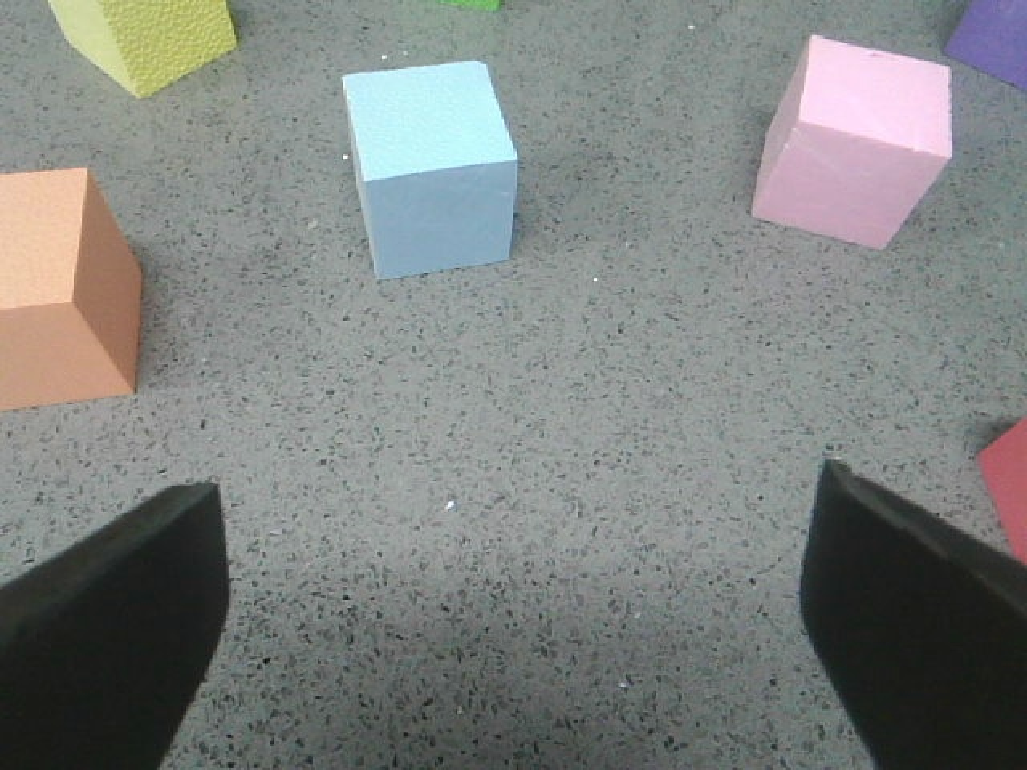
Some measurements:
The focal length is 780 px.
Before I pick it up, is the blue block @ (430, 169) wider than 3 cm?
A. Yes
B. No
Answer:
A.
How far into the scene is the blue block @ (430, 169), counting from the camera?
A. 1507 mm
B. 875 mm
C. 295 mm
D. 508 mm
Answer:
C.
